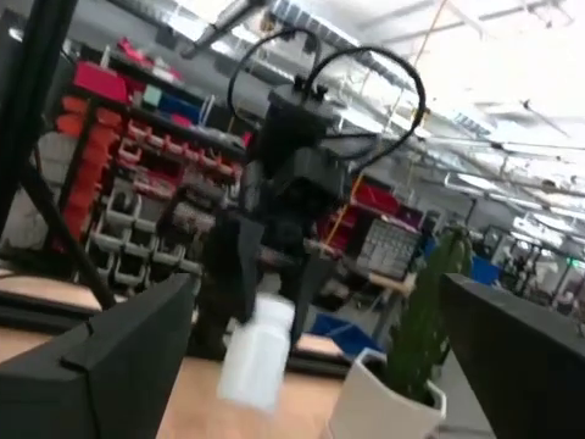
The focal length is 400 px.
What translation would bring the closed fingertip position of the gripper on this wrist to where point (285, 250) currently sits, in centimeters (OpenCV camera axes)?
(-1.2, 0.7, 22.5)

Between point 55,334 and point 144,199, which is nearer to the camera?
point 55,334

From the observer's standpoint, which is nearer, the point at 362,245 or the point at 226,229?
the point at 226,229

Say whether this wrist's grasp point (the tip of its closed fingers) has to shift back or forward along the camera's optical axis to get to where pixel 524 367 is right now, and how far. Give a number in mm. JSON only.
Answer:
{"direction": "back", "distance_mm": 34}

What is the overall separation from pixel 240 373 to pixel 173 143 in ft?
6.831

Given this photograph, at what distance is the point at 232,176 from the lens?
2276 millimetres

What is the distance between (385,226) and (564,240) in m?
3.754

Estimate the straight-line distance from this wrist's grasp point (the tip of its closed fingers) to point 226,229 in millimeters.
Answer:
194

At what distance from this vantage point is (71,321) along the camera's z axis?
575 mm

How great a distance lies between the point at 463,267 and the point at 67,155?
2.360 meters

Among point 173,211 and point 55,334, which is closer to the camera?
point 173,211

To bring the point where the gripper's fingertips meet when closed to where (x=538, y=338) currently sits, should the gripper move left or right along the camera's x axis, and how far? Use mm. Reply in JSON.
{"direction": "right", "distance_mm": 38}

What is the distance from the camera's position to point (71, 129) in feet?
7.347

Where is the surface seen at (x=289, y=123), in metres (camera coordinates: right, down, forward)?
(-0.003, -0.083, 0.342)

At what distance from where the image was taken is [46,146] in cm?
224.5

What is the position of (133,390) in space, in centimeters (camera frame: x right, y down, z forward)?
(-3.0, 3.2, 7.1)

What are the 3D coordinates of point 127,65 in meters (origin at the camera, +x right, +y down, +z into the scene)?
(-1.485, -1.383, 3.442)

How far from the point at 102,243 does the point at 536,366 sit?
2191mm

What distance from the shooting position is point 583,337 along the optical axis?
2.70 inches

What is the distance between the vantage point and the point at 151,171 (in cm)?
218.4

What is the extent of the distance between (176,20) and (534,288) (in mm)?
5441

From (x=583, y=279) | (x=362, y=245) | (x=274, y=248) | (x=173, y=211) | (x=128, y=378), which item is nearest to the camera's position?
(x=128, y=378)

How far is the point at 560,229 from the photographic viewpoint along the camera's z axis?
5.233 meters

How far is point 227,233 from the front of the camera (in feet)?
0.967

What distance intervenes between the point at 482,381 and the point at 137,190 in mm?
2192

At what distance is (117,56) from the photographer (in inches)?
140.63

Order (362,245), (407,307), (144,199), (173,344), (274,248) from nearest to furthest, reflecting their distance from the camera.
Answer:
(173,344) < (274,248) < (407,307) < (144,199) < (362,245)
